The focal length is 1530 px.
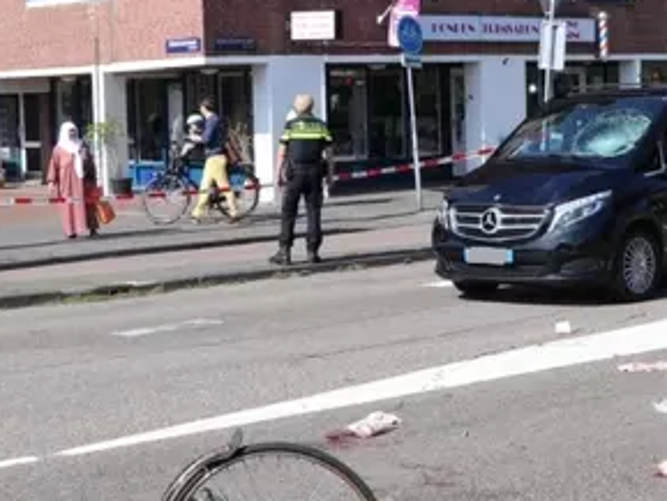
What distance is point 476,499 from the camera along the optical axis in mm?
6886

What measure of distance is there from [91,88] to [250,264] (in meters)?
16.6

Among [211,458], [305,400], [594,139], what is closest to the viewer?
[211,458]

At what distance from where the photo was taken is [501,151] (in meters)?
14.5

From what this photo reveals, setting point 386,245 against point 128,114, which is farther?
point 128,114

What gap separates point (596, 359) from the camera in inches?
411

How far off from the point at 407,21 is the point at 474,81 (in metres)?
9.04

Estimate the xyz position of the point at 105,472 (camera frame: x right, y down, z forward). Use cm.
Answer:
(-110, 107, 752)

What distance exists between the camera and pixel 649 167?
1350 centimetres

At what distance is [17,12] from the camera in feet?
112

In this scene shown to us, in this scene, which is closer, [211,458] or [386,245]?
[211,458]

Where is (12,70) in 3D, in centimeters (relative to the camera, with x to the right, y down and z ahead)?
(-711, -401, 3449)

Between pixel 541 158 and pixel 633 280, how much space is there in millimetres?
1491

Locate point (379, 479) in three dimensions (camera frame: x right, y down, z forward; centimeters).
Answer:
(22, 107, 723)

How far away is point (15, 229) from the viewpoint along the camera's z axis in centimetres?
2373

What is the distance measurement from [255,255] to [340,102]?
12.2 m

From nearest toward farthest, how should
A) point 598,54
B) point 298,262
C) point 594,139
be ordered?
point 594,139 < point 298,262 < point 598,54

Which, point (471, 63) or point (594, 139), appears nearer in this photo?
point (594, 139)

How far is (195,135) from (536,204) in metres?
12.9

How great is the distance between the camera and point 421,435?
322 inches

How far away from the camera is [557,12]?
33352mm

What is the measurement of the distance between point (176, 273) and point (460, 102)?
671 inches

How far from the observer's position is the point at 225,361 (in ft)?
35.4
